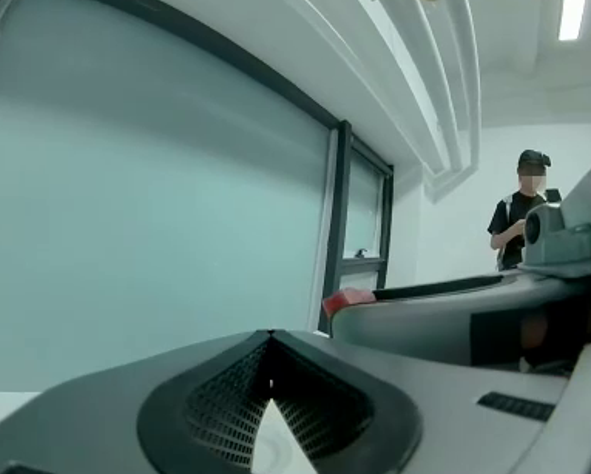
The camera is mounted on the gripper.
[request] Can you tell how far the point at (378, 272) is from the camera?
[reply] 2.05 m
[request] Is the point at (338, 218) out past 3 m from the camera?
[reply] Nope
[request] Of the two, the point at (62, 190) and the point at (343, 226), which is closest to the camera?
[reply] The point at (62, 190)
